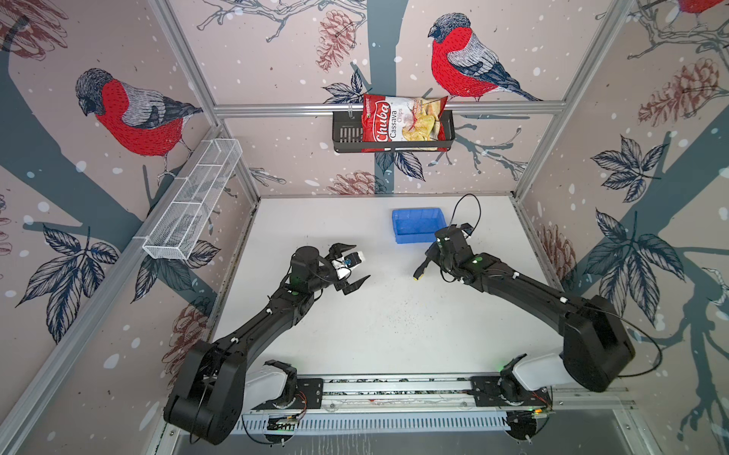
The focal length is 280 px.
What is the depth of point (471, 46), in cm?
83.6
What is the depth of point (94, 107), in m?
0.574
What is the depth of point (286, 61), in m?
0.858
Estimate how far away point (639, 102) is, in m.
0.683
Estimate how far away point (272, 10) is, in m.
0.759
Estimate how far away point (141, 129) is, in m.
0.686
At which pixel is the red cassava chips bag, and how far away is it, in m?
(386, 118), 0.892 m
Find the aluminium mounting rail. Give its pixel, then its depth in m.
(343, 394), 0.758 m
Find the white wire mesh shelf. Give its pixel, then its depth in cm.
(179, 229), 72.5 cm
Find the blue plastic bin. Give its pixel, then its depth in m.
(411, 226), 1.106 m
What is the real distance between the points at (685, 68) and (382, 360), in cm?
99.2
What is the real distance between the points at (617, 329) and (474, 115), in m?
0.785
